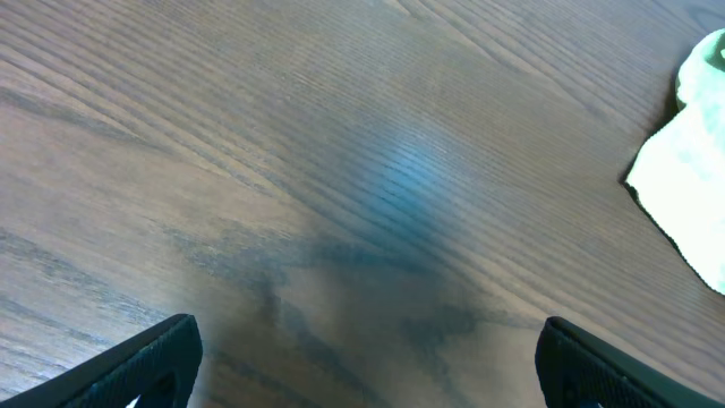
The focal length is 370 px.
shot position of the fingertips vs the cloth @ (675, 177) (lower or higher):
lower
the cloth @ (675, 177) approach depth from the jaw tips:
8 inches
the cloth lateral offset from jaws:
right: 10 inches
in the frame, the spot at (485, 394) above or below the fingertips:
below
